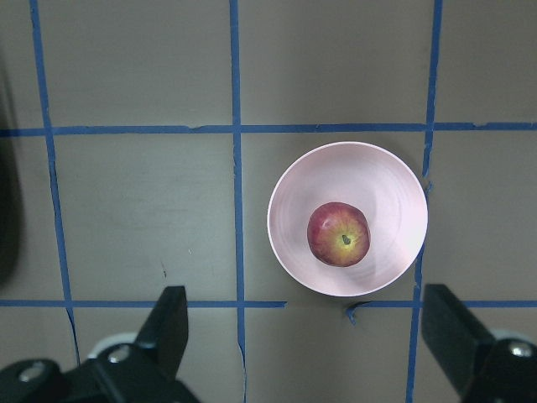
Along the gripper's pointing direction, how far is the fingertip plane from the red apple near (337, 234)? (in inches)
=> 10.7 in
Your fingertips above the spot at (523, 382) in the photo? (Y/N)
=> Y
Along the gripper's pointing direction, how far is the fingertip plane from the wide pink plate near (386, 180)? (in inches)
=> 13.2 in
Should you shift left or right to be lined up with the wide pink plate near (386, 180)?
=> right
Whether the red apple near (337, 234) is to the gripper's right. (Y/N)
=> Y
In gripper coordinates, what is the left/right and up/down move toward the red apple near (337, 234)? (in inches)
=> right 2.0 in; down 2.2 in
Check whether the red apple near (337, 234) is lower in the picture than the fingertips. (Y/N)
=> N
